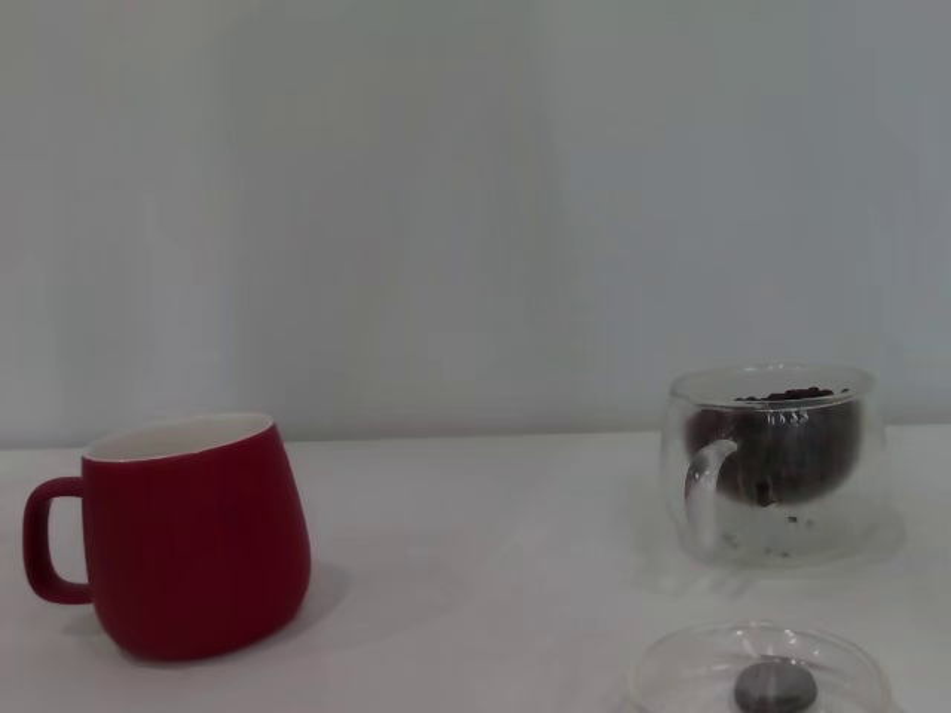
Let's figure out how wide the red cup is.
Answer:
12.0 centimetres
